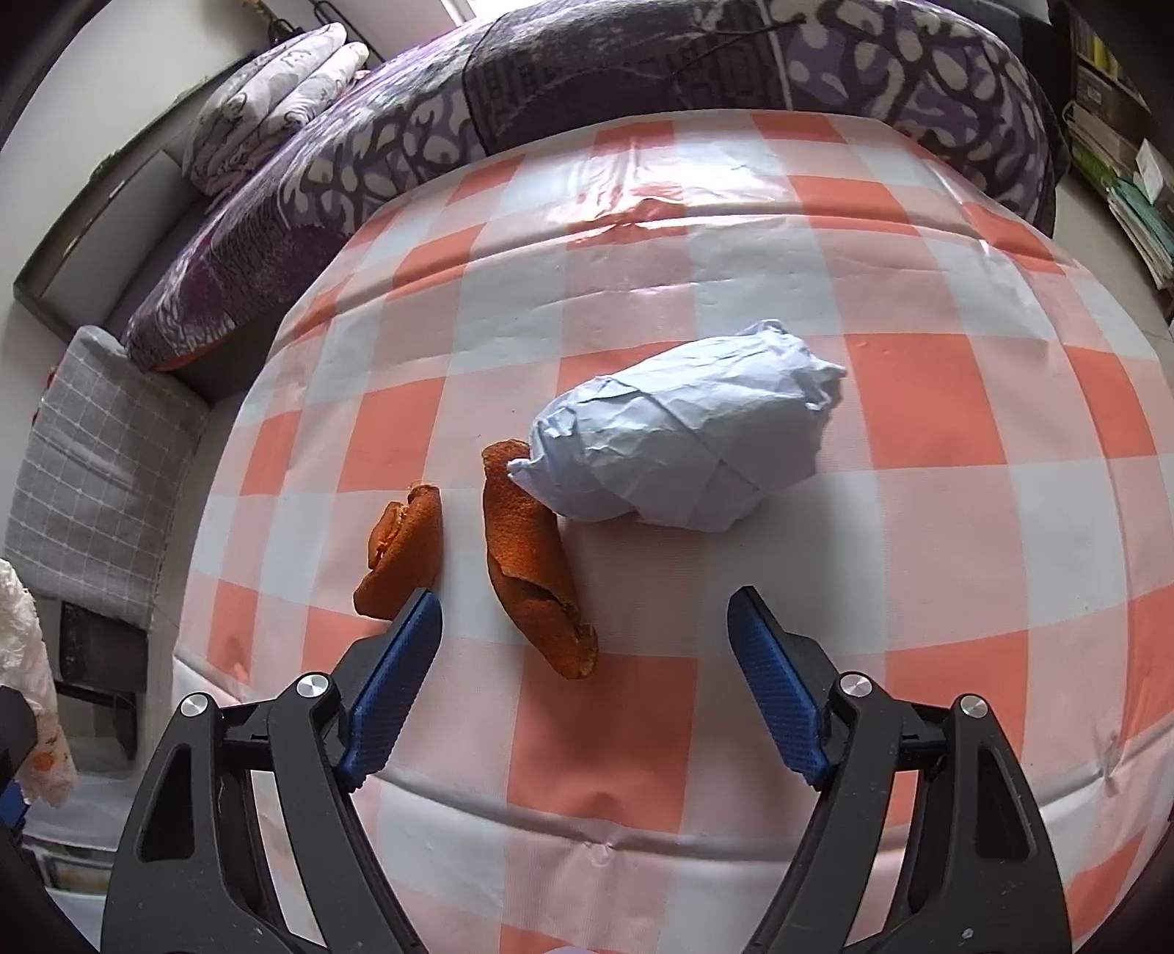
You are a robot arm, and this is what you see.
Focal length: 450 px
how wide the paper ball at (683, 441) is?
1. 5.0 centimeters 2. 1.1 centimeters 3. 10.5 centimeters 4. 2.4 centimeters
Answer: 1
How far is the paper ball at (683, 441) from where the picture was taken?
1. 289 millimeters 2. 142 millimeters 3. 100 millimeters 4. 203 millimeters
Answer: 3
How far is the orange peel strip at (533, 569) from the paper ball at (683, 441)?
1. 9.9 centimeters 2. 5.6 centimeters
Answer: 2
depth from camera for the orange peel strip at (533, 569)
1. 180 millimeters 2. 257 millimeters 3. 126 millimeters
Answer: 3
